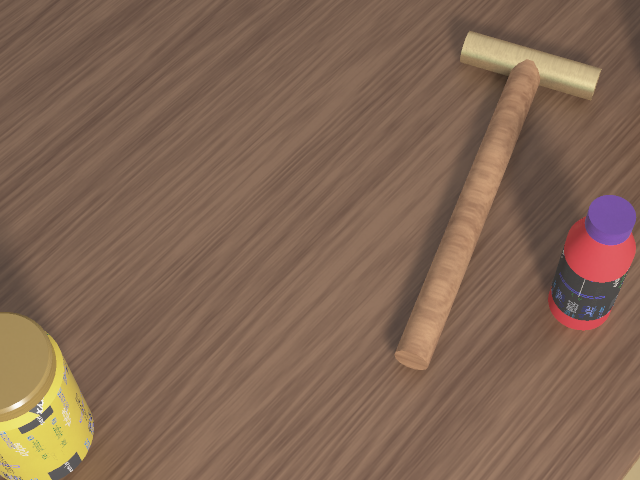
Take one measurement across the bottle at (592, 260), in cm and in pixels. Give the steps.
Physical size ≈ 4.3 cm
Edge pixels: (563, 249), (626, 274)
Size in the image = sqrt((626 - 563)^2 + (274 - 249)^2) = 68 px
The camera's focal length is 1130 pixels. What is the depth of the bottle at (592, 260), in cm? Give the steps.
Depth = focal length * physical size / size in the image = 1130 * 4.3 / 68 = 71.5 cm
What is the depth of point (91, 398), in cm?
78.7
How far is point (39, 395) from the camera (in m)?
0.665
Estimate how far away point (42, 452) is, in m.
0.709
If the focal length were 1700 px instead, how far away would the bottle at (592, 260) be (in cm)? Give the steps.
Depth = focal length * physical size / size in the image = 1700 * 4.3 / 68 = 107.5 cm
